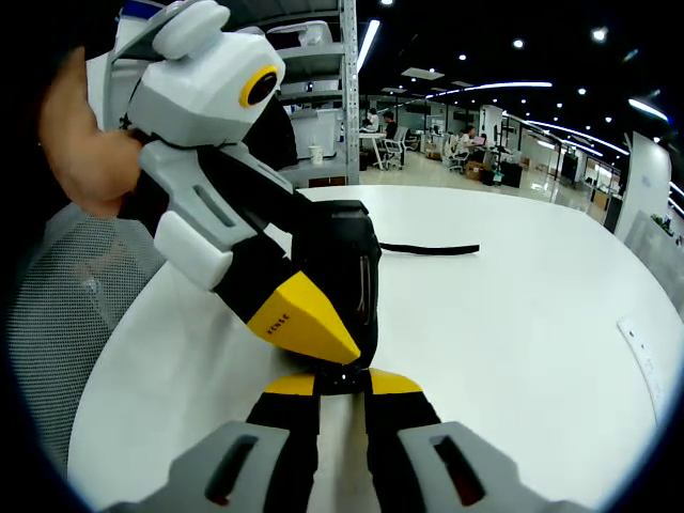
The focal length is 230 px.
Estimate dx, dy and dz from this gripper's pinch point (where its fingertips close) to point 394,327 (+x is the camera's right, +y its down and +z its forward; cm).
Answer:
(3.1, -1.6, 3.3)

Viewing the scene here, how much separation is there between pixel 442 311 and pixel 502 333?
56 millimetres

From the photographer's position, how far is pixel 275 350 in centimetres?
14.3

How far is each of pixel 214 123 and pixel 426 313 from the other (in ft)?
0.62

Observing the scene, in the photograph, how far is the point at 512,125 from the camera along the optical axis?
3.82m

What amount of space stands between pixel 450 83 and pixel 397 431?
6758 millimetres

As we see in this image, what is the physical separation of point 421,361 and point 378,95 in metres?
6.64

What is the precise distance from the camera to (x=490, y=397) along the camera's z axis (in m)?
0.10

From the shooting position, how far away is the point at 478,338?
0.14 metres

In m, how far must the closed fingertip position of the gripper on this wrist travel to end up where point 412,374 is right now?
0.04

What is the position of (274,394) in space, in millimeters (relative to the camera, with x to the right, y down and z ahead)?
(-29, 53, 78)

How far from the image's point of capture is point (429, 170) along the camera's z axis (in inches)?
163.58

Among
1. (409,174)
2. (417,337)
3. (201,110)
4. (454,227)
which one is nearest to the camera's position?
(201,110)

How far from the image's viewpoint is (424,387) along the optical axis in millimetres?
117

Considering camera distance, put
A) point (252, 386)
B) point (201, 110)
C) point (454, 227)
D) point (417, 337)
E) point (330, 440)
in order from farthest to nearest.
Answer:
point (454, 227), point (417, 337), point (252, 386), point (330, 440), point (201, 110)

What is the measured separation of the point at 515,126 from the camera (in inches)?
148.51

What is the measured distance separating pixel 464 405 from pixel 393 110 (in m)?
6.58

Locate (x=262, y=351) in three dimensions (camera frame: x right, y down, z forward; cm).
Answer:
(-5.8, 6.0, 14.2)

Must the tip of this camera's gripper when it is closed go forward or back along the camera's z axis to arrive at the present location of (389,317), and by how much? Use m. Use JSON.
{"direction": "forward", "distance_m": 0.040}

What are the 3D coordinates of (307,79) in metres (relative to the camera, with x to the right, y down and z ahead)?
(-0.236, -1.122, 1.018)

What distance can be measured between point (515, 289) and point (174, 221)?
0.27 meters

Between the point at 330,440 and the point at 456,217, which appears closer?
the point at 330,440

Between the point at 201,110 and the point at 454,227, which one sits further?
the point at 454,227

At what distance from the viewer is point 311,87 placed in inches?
63.84

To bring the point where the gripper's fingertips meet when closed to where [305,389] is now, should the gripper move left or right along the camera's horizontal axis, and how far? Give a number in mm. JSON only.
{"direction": "left", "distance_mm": 21}

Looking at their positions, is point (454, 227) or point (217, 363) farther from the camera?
point (454, 227)

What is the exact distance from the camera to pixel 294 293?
0.283ft
